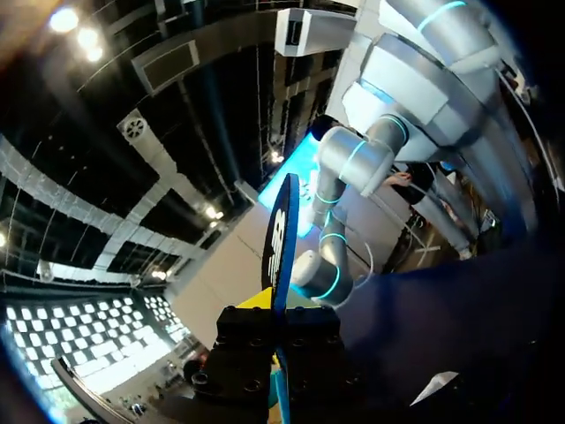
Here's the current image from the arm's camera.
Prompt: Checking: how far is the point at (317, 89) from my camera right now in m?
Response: 6.52 m

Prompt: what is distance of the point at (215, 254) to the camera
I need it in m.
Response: 2.21 m

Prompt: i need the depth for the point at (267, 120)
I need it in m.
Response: 6.39 m

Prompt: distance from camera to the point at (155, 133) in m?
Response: 4.01 m

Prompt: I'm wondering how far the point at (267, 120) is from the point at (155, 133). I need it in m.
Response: 4.04 m

